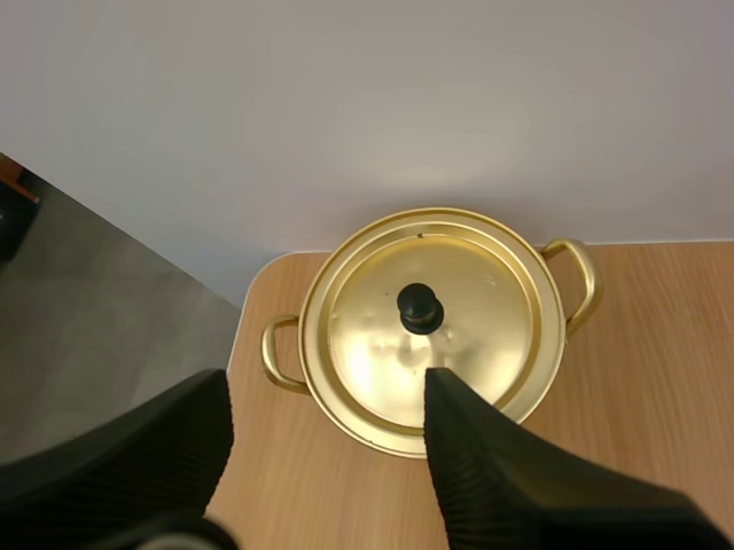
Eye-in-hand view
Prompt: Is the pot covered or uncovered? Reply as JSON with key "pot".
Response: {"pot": "covered"}

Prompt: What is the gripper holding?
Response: The gripper isn't holding anything.

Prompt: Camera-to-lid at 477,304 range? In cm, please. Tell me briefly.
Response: Looks like 28.3 centimetres.

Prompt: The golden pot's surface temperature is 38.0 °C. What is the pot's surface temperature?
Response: The pot's surface temperature is 38.0 °C.

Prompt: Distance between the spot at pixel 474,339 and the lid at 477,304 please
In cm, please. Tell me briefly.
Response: About 2.4 centimetres apart.

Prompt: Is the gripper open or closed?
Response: The gripper is open.

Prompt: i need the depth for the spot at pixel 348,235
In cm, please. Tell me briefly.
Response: Roughly 40.0 centimetres from the viewpoint.

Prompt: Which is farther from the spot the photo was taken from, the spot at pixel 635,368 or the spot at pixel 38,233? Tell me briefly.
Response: The spot at pixel 38,233 is further.

